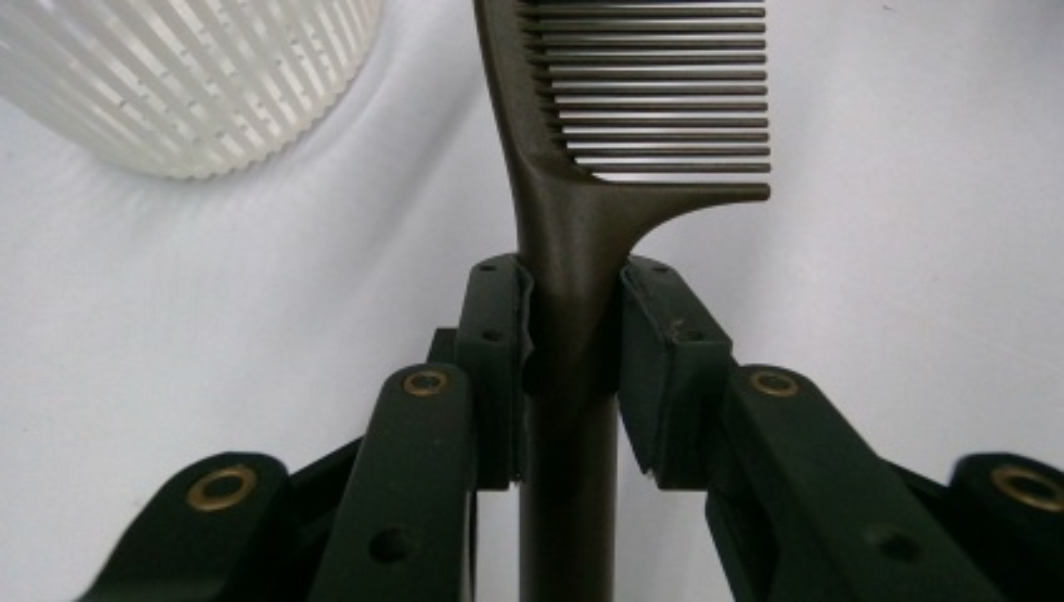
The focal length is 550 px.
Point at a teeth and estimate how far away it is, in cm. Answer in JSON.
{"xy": [641, 61], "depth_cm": 10.0}
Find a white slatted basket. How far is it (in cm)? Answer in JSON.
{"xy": [181, 84], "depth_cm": 14.7}
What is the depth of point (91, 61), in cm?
13.1
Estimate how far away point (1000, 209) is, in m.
0.184
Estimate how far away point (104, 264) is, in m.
0.178
